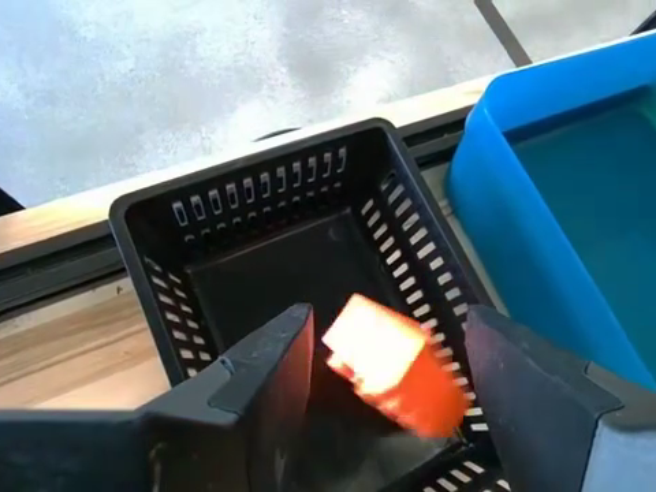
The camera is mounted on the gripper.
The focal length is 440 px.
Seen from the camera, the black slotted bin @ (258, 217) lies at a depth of 19.9 centimeters.
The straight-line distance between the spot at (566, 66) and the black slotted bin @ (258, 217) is 15.8 centimeters.
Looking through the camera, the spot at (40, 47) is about 116.3 centimeters away.
